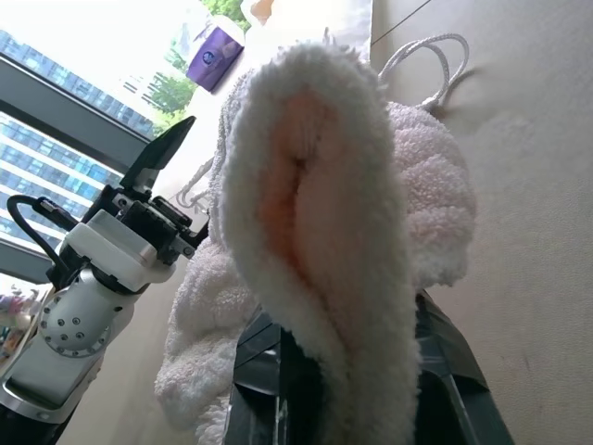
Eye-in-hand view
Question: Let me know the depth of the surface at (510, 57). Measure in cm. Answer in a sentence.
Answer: Measured from the camera, the surface at (510, 57) is 17.9 centimeters away.

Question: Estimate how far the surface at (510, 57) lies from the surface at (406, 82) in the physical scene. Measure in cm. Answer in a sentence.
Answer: The actual distance between the surface at (406, 82) and the surface at (510, 57) is close to 7.0 centimeters.

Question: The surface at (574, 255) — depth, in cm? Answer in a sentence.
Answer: Seen from the camera, the surface at (574, 255) lies at a depth of 12.2 centimeters.

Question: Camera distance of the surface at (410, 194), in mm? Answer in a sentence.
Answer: The surface at (410, 194) sits 79 millimeters from the camera.

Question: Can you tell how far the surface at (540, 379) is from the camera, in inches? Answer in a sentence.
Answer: The depth of the surface at (540, 379) is 4.5 inches.

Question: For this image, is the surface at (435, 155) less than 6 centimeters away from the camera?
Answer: No

